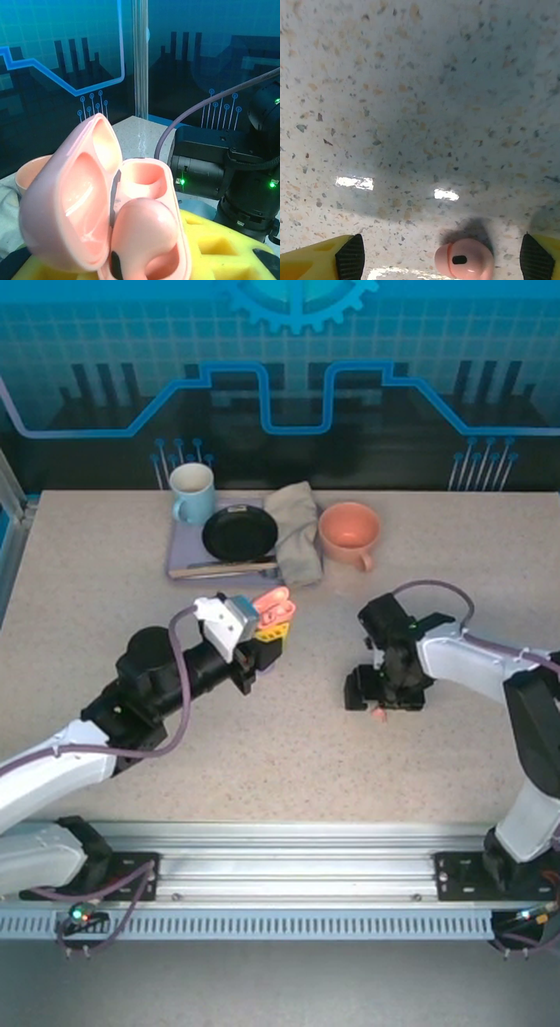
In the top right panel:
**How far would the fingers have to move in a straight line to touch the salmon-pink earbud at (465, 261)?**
0.010 metres

